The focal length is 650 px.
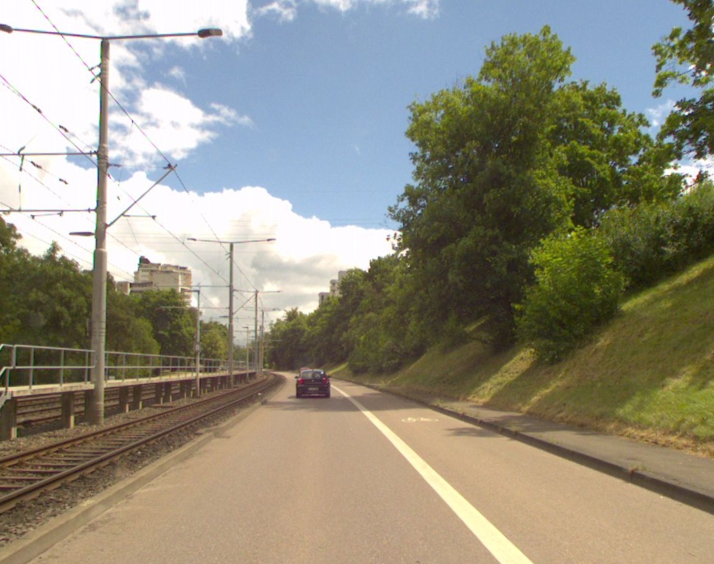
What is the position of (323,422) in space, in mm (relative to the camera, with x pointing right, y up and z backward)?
(-960, -3893, -17832)

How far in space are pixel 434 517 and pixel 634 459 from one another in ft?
13.4

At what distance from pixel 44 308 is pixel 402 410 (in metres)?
29.7

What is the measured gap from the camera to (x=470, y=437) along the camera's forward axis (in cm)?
1342

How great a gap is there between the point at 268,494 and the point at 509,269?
2308 cm

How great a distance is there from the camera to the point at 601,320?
69.5ft

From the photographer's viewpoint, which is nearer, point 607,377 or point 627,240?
point 607,377

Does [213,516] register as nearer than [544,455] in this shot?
Yes

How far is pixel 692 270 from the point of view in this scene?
25.5 m

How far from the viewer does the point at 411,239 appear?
99.7ft

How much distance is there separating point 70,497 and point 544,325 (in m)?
17.1

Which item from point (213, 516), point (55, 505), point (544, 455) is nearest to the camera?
point (213, 516)

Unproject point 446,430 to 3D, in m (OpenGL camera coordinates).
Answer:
(2.07, -3.46, -15.04)

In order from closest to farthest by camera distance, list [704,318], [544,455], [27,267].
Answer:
[544,455] → [704,318] → [27,267]

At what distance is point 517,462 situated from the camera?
32.4 feet

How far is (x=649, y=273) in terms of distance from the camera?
26595 mm

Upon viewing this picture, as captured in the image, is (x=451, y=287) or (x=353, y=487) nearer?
(x=353, y=487)

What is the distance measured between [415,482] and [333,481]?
3.57ft

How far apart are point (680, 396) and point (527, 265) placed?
16761mm

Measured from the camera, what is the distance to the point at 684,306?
704 inches

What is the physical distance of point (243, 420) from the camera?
18.6 m

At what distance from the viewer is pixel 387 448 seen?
38.5 feet

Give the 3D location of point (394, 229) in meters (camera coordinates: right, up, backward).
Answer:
(1.68, 2.28, -31.07)
